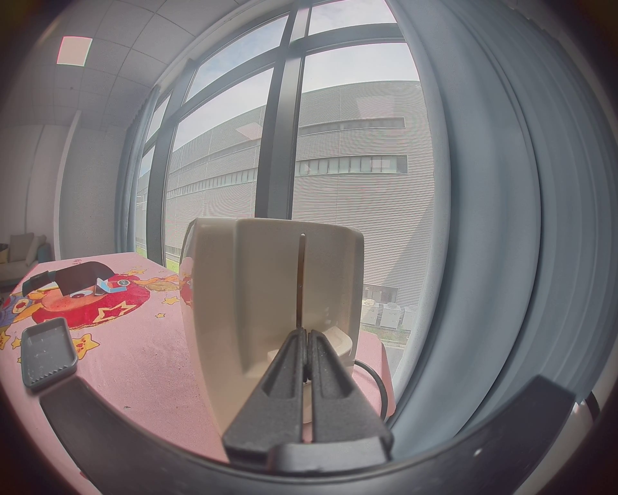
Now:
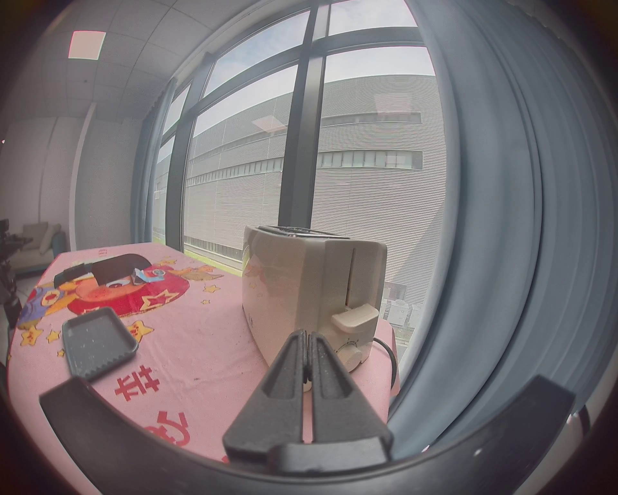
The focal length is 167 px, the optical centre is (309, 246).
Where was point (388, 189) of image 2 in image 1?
[373, 194]
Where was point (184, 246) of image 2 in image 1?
[165, 256]
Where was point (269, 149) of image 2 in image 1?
[255, 158]
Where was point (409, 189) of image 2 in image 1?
[396, 193]
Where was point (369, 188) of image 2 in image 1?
[352, 194]
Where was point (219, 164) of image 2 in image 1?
[202, 173]
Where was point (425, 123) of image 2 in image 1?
[409, 127]
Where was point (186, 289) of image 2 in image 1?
[145, 301]
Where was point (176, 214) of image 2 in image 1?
[159, 225]
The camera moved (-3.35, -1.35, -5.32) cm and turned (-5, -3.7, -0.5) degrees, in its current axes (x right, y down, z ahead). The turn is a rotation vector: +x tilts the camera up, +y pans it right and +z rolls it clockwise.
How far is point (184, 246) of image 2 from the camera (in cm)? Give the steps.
In image 1: (165, 256)
Lens distortion: too large to triangulate
Depth by eye ≈ 142.0 cm
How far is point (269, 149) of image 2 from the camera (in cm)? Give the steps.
In image 1: (255, 158)
Lens distortion: too large to triangulate
Depth by eye ≈ 80.9 cm
